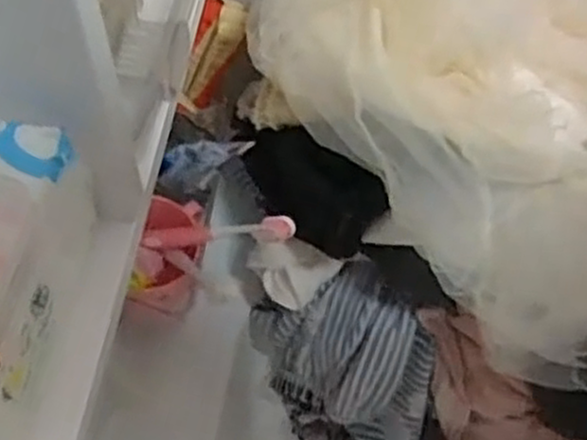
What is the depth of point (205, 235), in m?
0.550
